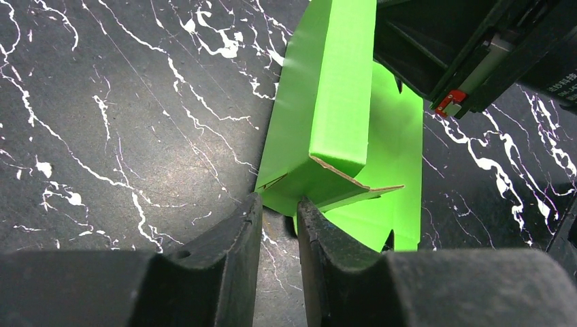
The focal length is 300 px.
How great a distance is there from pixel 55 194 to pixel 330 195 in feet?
0.472

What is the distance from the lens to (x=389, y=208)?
226 millimetres

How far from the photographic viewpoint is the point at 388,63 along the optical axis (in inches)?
7.15

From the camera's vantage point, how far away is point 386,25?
171 millimetres

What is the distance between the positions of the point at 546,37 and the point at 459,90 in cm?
4.1

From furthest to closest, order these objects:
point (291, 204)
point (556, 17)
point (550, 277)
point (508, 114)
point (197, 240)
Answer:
point (508, 114)
point (291, 204)
point (556, 17)
point (197, 240)
point (550, 277)

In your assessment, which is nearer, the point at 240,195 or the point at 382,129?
the point at 240,195

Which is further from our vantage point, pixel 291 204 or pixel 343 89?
pixel 291 204

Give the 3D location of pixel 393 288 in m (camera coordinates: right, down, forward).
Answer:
(0.013, 0.014, 0.034)

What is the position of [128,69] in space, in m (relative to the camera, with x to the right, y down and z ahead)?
(-0.096, -0.060, 0.180)

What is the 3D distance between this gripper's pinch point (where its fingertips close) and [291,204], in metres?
0.022

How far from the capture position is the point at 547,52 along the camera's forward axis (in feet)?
0.392

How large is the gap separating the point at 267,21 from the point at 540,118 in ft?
1.068

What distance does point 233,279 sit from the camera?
0.075 meters

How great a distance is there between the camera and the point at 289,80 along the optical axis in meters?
0.182

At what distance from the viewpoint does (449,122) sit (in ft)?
0.895

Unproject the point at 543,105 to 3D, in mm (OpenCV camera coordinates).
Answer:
(302, -71, 336)

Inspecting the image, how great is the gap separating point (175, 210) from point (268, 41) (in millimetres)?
139

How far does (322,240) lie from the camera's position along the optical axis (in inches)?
3.42

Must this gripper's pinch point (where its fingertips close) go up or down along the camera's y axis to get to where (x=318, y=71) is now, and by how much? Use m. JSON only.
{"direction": "up", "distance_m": 0.061}

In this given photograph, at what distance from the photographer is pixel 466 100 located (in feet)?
0.506

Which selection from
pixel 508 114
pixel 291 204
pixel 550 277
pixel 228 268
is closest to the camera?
pixel 550 277

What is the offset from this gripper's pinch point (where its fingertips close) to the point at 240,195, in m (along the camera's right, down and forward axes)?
(-0.025, 0.001, 0.039)

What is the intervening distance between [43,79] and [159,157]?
75mm

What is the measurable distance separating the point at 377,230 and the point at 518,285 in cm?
19.5

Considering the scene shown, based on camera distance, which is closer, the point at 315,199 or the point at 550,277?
the point at 550,277

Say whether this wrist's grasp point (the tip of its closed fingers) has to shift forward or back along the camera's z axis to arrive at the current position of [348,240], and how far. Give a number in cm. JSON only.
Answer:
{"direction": "back", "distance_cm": 6.1}
